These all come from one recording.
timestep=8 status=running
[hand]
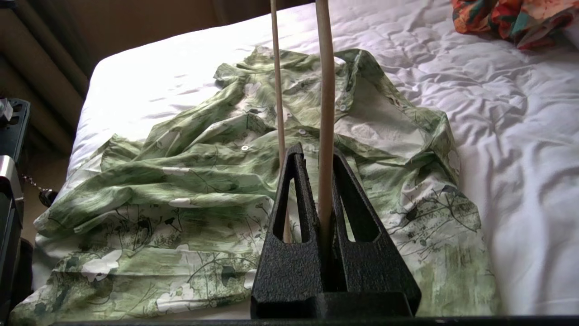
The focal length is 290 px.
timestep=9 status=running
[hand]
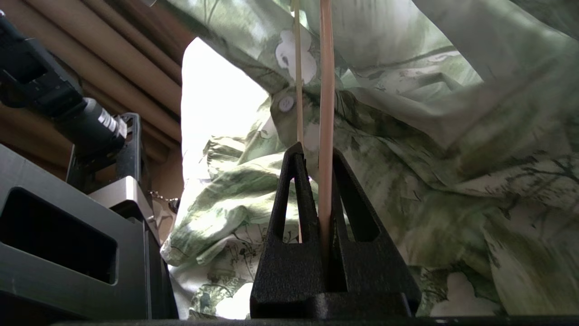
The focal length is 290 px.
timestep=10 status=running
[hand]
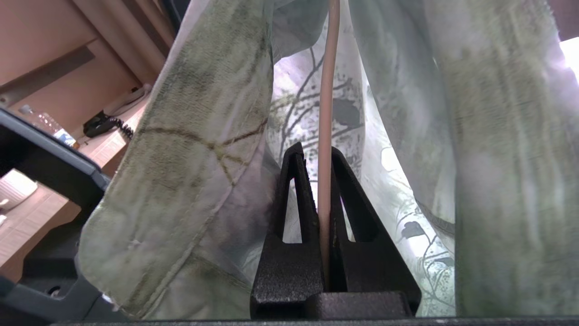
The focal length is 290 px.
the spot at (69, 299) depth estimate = 0.157 meters
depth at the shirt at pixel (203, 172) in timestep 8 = 0.425 meters
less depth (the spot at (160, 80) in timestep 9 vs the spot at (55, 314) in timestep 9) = the spot at (55, 314) in timestep 9
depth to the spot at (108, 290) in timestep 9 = 0.325 meters
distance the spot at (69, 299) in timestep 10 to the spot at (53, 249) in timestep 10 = 0.035 meters
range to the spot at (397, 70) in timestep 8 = 0.625 meters
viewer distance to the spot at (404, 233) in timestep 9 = 0.227 meters
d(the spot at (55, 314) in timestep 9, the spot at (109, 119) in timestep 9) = 0.412 meters
